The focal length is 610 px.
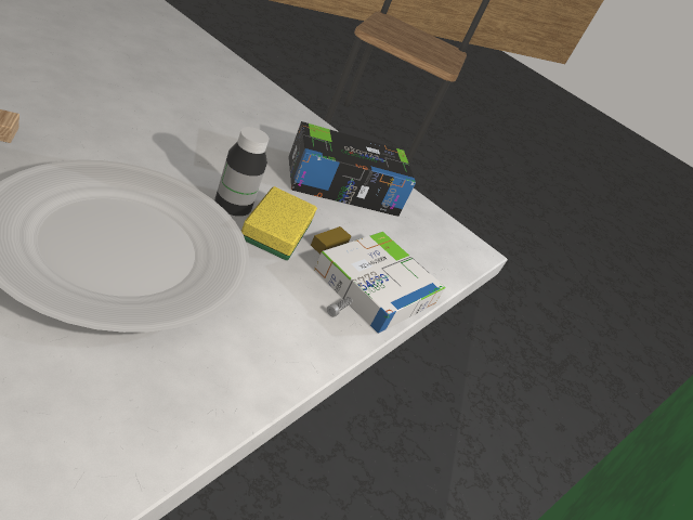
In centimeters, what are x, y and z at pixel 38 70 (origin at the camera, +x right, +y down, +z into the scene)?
(-37.6, -23.1, 74.7)

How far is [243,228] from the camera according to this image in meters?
0.63

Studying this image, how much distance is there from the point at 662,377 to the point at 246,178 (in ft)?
6.51

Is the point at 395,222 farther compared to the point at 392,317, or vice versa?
the point at 395,222

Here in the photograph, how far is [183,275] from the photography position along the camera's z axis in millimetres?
562

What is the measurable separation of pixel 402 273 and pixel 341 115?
90.28 inches

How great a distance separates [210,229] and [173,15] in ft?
1.92

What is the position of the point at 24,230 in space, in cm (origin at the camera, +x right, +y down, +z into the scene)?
(-27.8, -2.6, 52.9)

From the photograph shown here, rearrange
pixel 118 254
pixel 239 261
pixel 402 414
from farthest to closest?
pixel 402 414, pixel 239 261, pixel 118 254

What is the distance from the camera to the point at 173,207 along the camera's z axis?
2.056 ft

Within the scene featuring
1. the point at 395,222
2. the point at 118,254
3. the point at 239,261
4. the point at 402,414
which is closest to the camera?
the point at 118,254

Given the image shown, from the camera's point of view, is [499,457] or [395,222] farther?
[499,457]

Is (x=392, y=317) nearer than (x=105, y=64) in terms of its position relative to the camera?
Yes

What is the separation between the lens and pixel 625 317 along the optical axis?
7.740ft

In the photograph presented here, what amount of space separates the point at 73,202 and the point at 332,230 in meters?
0.27

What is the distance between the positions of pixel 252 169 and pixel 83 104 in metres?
0.25

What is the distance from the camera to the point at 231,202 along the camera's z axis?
65.6 cm

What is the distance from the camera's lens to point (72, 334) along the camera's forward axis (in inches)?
18.69

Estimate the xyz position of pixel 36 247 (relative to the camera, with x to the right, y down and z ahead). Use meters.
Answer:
(-0.265, -0.011, 0.522)

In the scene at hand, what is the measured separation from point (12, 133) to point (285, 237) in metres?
0.30

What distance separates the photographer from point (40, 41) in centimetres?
80.3

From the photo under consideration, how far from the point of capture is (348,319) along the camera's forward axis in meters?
0.61

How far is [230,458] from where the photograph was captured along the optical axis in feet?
1.49
